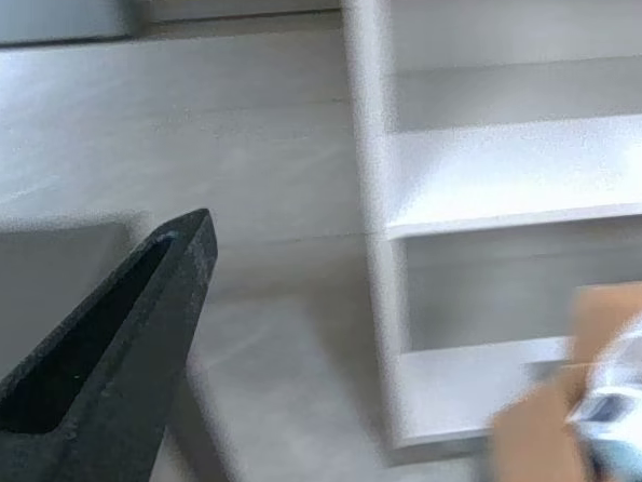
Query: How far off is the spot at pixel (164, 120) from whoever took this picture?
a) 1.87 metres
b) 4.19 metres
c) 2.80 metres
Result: a
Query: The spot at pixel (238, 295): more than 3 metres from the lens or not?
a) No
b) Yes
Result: a
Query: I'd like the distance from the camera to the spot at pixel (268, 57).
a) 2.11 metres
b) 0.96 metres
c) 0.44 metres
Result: a
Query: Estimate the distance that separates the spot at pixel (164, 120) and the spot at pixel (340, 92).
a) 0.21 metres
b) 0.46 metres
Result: b
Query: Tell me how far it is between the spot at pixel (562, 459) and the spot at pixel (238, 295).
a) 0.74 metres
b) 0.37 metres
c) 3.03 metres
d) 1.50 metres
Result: a
